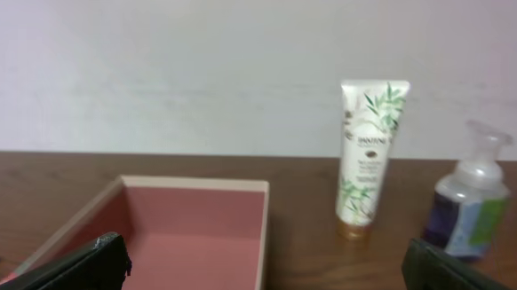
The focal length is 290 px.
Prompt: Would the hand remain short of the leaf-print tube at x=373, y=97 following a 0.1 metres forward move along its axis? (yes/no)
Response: yes

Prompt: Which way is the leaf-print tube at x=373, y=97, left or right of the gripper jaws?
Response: right

